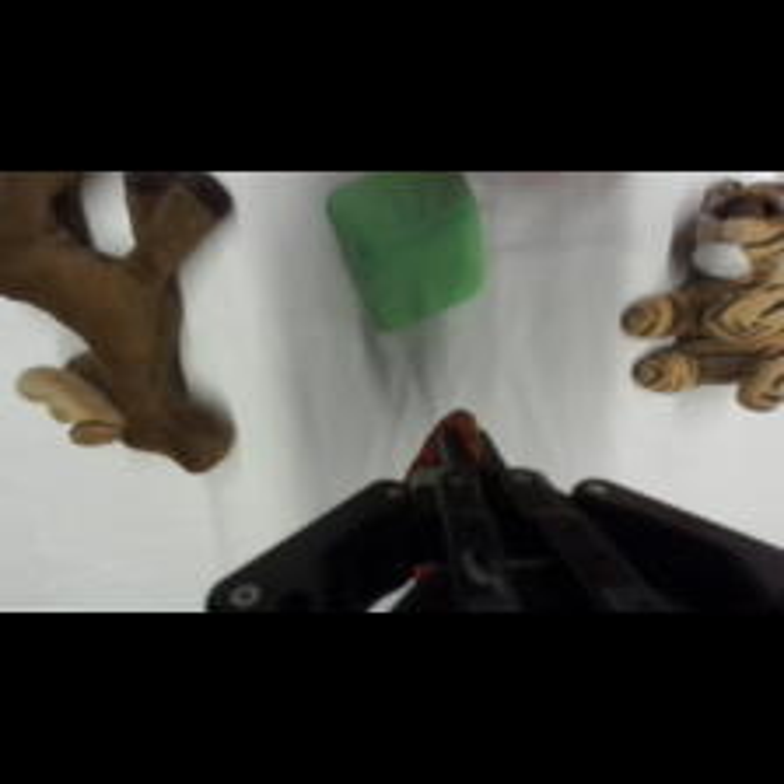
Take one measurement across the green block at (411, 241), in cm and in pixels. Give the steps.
Real size ≈ 7.7 cm
Edges: (354, 266), (477, 213)
Apparent size = √((477 - 354)² + (266 - 213)²) = 134 px
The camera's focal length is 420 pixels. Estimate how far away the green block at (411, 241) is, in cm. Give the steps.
Distance from the camera = focal length · real size / apparent size = 420 · 7.7 / 134 = 24.1 cm
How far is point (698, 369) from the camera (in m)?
0.29
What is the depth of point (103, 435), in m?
0.25
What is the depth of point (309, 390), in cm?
31.0
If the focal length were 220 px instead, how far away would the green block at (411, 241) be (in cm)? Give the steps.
Distance from the camera = focal length · real size / apparent size = 220 · 7.7 / 134 = 12.6 cm
